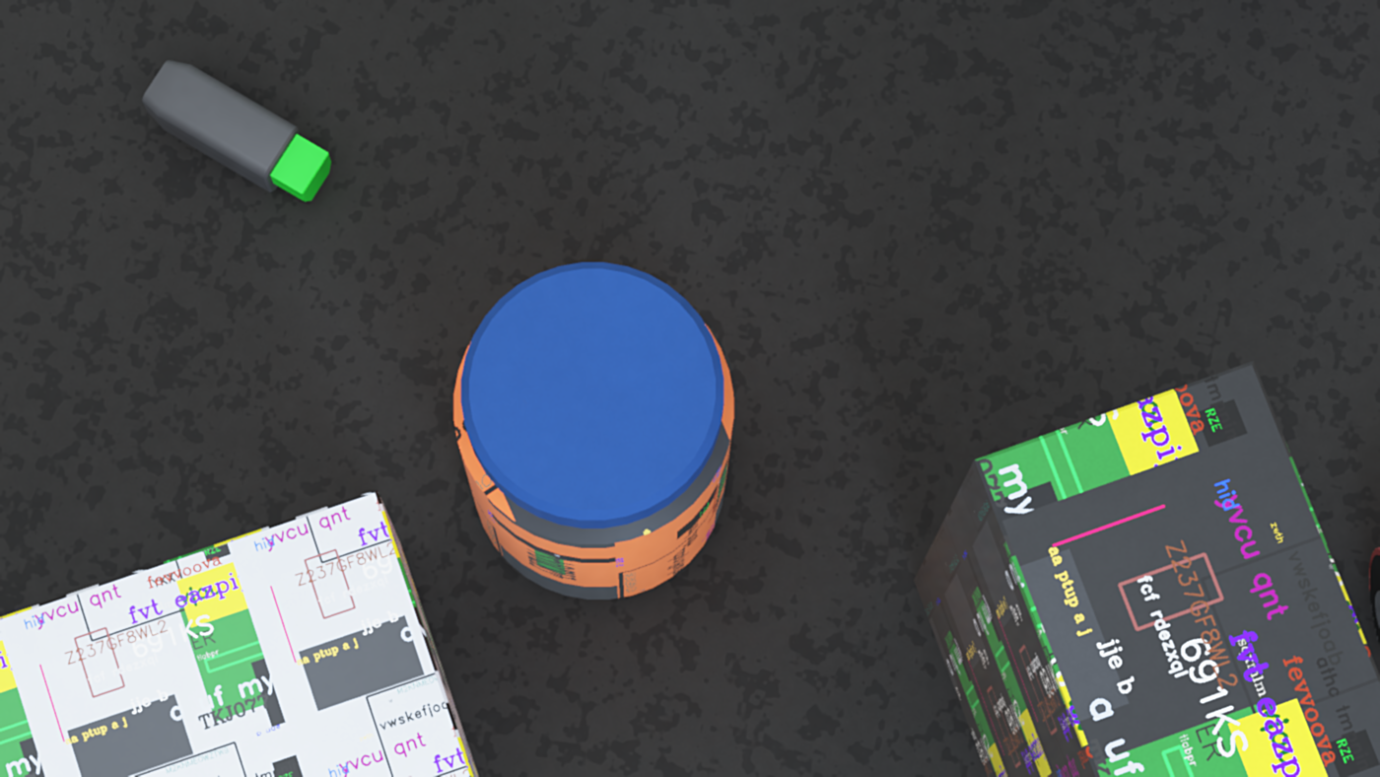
From where the picture was taken, the jar at [595, 429] is about 0.778 m away.
The distance from the jar at [595, 429] to the plug at [235, 131] is 0.165 m.
The distance from the spot at [660, 456] to the spot at [370, 553] is 0.078 m.
